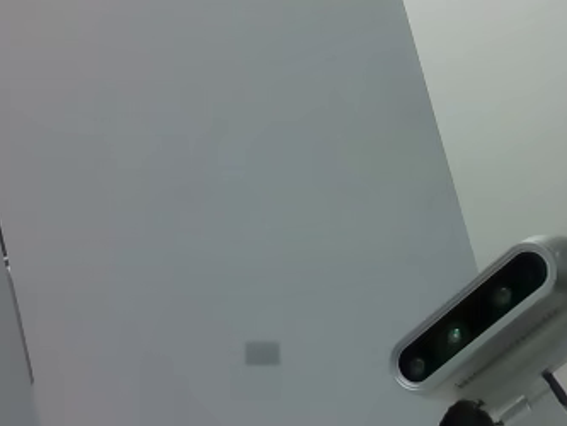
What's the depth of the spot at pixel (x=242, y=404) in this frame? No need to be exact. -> 857 millimetres.
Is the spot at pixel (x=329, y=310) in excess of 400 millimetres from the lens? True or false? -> True.
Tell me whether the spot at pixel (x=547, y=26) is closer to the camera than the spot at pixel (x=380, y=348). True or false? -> False.
